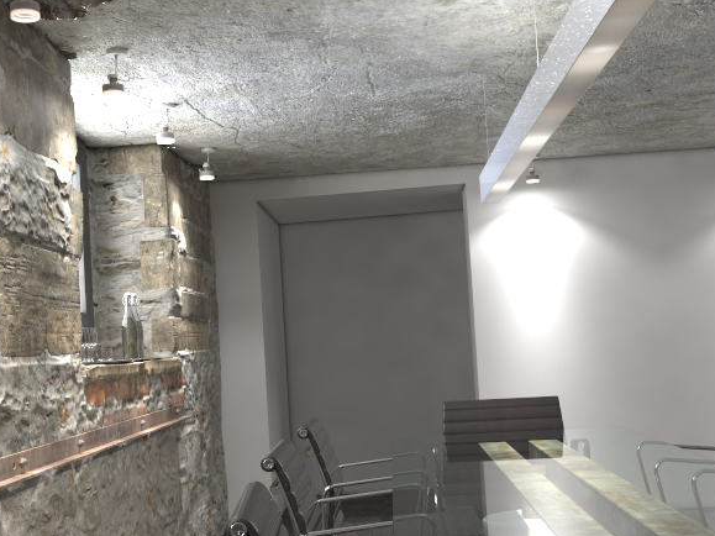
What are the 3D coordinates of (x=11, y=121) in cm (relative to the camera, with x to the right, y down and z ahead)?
(-101, -43, 315)

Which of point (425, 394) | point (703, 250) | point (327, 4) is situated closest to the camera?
point (327, 4)

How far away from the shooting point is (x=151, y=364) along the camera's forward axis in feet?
15.3

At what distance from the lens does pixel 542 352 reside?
6669 mm

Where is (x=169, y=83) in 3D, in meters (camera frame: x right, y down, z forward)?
(-0.73, -0.72, 4.27)

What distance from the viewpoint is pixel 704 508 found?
2328 mm

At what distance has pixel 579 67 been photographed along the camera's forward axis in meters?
2.26

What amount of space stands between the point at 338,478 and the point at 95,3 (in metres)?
1.75

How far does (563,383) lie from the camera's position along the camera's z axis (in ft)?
21.8

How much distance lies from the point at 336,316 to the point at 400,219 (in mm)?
862

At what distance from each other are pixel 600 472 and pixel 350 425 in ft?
16.8

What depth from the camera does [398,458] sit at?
360 cm

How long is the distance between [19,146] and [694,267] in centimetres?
461

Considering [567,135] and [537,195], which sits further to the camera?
[537,195]

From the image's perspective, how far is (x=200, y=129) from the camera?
5175mm

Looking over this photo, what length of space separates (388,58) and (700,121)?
239cm

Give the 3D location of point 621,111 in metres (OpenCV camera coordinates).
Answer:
(1.29, -0.76, 5.44)

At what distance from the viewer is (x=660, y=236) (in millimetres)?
6694

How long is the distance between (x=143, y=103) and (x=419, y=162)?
237cm

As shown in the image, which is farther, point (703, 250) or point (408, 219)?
point (408, 219)

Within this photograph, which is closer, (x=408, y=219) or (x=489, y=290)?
(x=489, y=290)

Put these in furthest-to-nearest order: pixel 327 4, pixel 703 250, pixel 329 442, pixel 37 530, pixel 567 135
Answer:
pixel 703 250, pixel 567 135, pixel 329 442, pixel 327 4, pixel 37 530

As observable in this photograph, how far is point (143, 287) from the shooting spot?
5.41 meters
